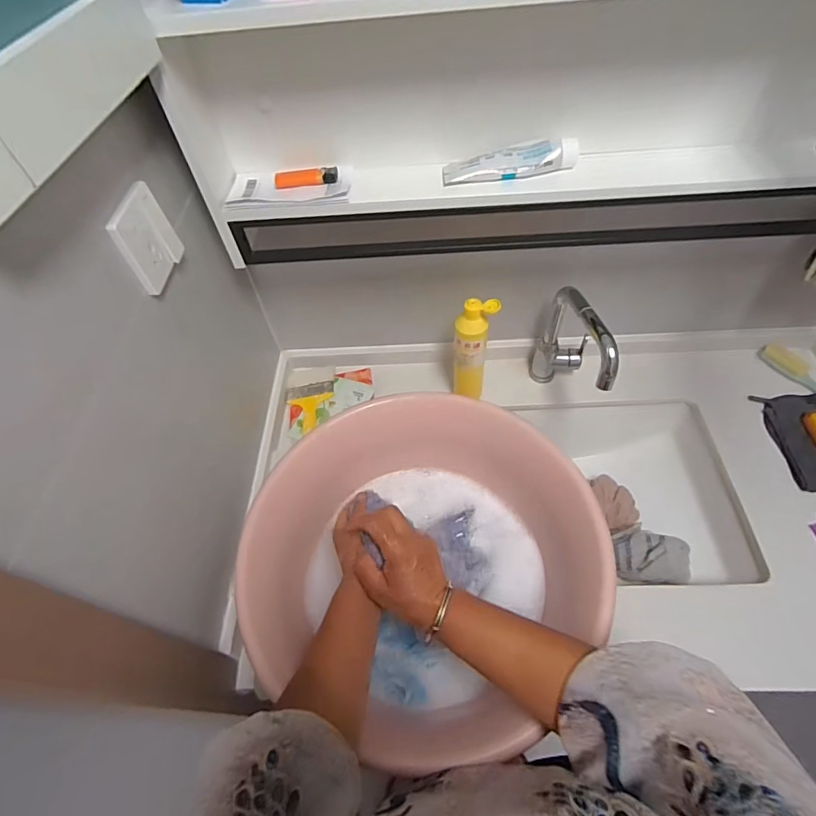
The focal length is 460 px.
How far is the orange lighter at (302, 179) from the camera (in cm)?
60.5
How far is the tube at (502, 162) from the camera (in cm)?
56.7
